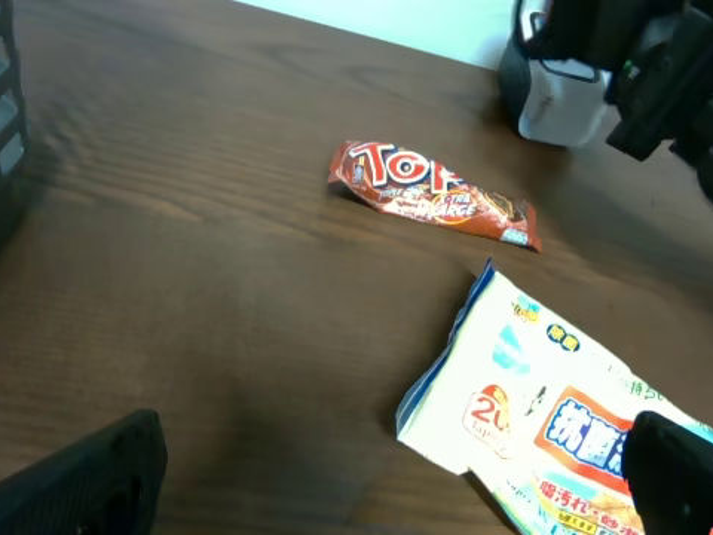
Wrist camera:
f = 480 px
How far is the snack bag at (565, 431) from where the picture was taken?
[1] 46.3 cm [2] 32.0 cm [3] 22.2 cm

[3] 22.2 cm

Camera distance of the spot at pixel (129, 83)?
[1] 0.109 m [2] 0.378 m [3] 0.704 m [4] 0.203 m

[2] 0.378 m

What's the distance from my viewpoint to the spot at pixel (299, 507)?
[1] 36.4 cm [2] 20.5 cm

[2] 20.5 cm

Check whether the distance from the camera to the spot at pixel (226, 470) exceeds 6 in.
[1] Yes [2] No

[1] Yes

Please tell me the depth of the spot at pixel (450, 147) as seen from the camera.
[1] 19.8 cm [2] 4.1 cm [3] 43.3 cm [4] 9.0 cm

[3] 43.3 cm

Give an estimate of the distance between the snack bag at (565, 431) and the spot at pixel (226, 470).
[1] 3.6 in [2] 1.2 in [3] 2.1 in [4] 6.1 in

[4] 6.1 in

